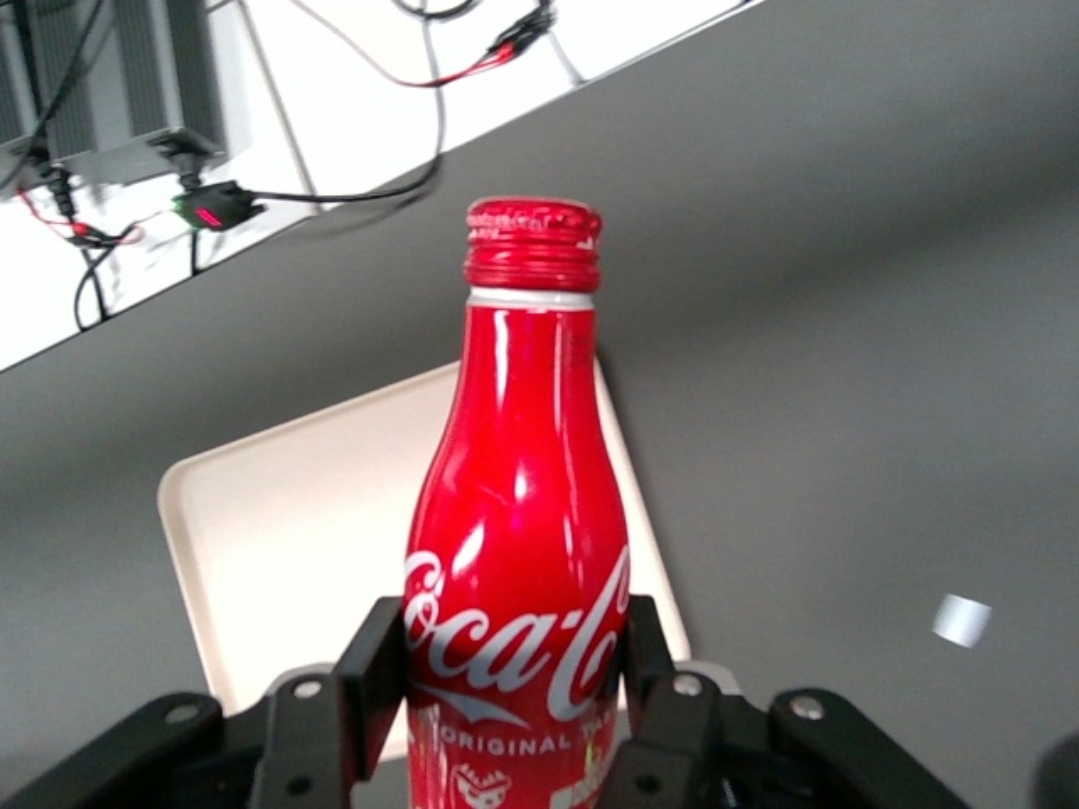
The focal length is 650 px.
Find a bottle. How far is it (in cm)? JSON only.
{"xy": [518, 551], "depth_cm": 11.9}
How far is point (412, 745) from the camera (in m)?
0.14
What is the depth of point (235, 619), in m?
0.52
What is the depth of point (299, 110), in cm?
51.0
